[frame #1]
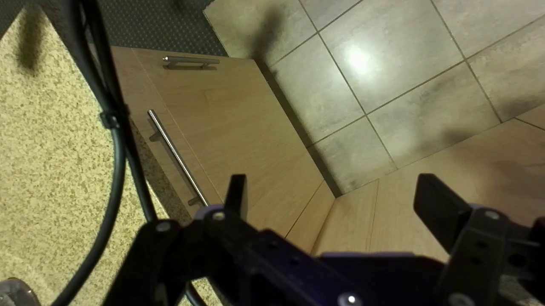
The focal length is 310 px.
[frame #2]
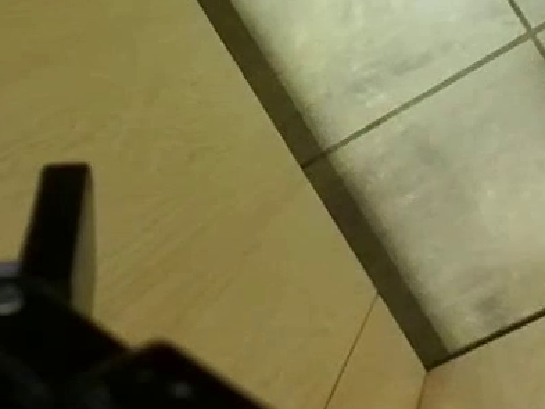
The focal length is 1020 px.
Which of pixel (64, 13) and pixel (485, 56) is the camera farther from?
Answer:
pixel (485, 56)
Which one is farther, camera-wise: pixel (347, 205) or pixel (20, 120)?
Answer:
pixel (347, 205)
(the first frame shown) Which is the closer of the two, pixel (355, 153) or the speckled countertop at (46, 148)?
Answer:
the speckled countertop at (46, 148)
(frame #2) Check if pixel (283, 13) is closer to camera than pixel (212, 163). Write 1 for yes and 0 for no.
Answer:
0
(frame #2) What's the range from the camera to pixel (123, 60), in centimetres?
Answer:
around 71 centimeters
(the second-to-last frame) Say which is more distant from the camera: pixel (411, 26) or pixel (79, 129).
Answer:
pixel (411, 26)
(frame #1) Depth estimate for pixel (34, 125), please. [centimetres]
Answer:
around 50 centimeters
